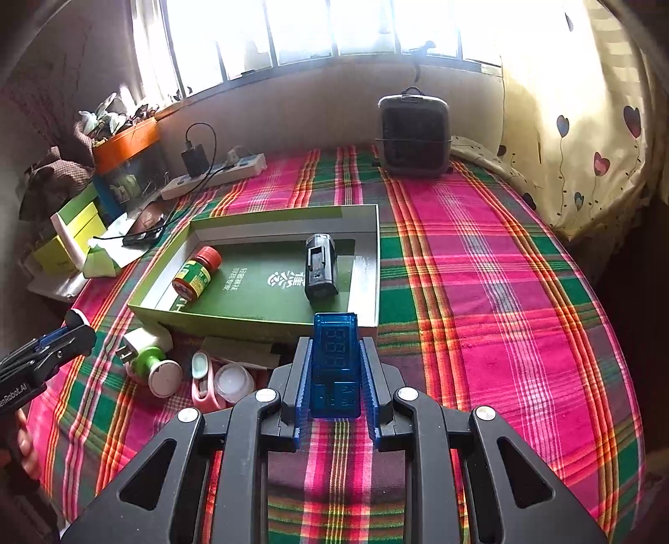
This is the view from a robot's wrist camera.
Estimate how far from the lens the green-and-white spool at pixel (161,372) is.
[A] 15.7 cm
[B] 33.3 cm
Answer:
A
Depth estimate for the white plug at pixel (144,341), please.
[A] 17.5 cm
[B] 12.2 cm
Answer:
A
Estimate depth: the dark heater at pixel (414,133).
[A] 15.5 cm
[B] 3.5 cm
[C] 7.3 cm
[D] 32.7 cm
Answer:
D
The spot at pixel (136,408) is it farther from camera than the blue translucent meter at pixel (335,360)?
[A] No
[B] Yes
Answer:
B
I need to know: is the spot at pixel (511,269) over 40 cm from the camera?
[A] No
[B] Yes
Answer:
A
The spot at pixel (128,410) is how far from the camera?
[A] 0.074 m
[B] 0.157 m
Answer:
B
